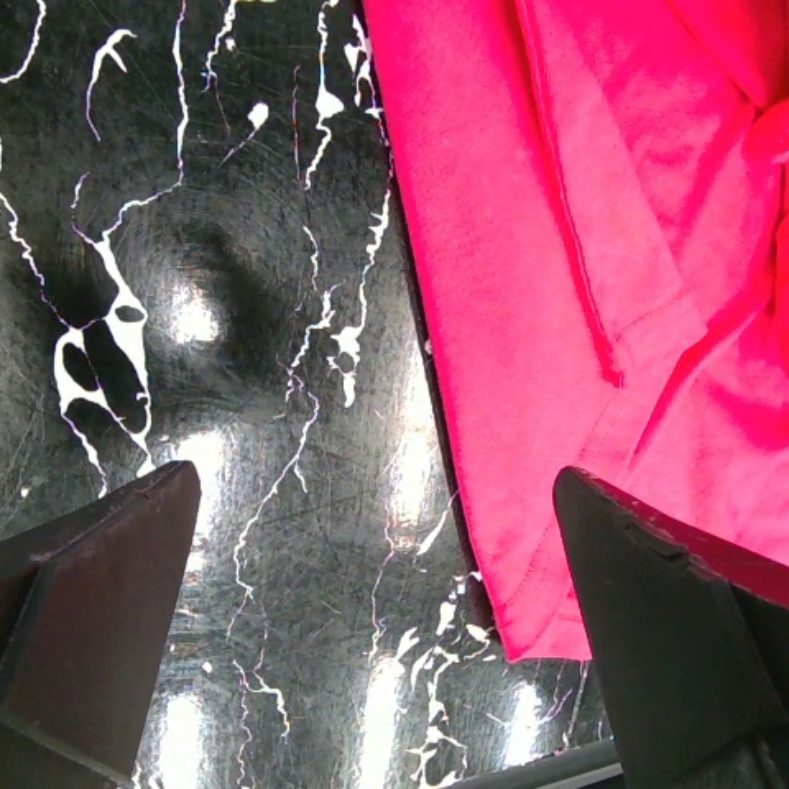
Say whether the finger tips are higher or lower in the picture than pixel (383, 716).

higher

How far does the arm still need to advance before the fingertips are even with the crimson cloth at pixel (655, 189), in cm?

13.5

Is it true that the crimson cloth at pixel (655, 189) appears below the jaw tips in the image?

no

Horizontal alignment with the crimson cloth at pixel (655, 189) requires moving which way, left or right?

right

